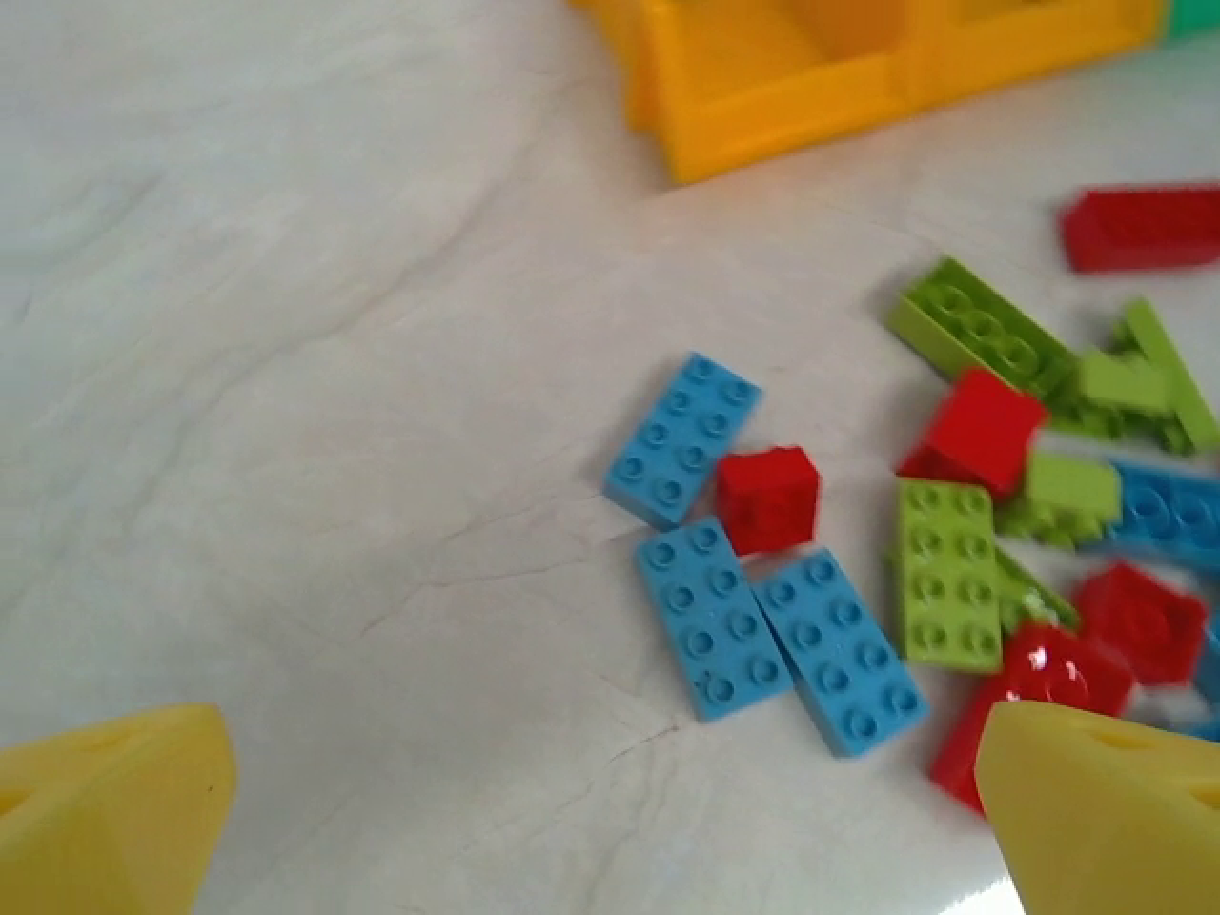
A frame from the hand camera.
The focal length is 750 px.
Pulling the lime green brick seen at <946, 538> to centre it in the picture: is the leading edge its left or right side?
left

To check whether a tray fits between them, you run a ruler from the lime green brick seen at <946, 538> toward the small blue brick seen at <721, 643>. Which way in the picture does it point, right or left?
left

